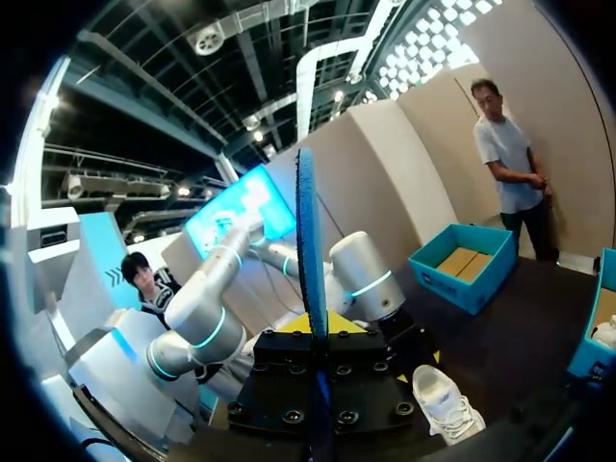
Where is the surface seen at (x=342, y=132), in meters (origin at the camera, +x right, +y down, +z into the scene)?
(0.189, -0.951, 1.667)

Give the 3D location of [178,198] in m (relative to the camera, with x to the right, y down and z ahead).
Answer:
(-4.868, -1.301, 5.585)

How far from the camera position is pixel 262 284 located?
2.222 m

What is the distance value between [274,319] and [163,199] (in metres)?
6.182

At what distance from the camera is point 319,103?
5.665 m

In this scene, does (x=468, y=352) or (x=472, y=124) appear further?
(x=472, y=124)

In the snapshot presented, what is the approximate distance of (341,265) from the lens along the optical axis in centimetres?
41.1

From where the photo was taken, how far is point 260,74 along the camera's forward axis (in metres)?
3.776

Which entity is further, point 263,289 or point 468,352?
point 263,289

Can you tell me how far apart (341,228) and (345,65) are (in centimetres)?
573.0

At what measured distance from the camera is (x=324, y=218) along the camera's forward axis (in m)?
2.061

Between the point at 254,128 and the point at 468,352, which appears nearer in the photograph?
the point at 468,352

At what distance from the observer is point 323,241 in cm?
213.4

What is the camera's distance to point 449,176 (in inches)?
73.41

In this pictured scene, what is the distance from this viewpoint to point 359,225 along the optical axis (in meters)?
1.999

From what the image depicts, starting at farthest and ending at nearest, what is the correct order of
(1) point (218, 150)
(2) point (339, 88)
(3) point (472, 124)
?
1. (1) point (218, 150)
2. (2) point (339, 88)
3. (3) point (472, 124)

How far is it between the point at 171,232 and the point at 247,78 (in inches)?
227.93

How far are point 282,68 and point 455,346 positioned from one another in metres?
6.248

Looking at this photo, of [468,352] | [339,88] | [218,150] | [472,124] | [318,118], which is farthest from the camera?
[318,118]

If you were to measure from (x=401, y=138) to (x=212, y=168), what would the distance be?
624.5cm

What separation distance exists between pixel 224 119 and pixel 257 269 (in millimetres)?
5449

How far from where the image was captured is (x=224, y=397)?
0.847 meters

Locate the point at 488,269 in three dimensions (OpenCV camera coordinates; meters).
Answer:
(0.513, 0.099, 0.461)
